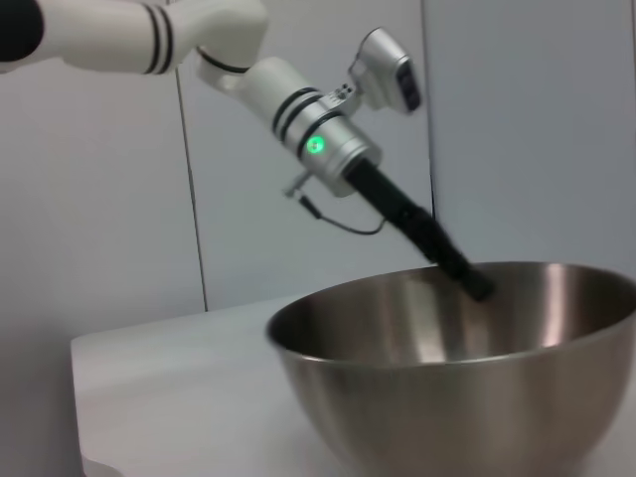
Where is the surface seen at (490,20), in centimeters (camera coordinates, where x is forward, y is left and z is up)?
(83.3, -22.7, 30.2)

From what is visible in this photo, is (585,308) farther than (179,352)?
No

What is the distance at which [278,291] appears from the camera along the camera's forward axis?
0.922m

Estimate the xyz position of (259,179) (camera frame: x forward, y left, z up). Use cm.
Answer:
(89.1, 9.6, 9.0)

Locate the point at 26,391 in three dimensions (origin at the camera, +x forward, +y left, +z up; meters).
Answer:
(0.788, 0.387, -0.196)

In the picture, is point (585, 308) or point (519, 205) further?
point (519, 205)

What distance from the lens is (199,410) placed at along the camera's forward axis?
51.0cm

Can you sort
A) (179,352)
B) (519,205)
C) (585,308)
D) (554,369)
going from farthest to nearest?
(519,205)
(179,352)
(585,308)
(554,369)

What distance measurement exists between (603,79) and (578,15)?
0.265 feet

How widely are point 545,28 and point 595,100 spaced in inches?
4.71

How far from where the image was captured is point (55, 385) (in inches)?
31.60

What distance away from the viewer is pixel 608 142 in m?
0.689

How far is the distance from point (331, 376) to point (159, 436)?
0.213m

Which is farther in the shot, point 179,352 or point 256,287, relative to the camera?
point 256,287

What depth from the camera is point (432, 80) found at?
0.977m

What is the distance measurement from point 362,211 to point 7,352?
53.8cm

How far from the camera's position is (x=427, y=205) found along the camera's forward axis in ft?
3.346

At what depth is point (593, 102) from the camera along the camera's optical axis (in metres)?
0.698

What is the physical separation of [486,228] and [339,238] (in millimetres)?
226

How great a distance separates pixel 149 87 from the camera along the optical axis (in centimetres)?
81.5

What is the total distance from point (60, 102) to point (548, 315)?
25.24 inches

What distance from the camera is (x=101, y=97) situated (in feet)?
2.602

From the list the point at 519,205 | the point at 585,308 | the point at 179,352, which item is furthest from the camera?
the point at 519,205
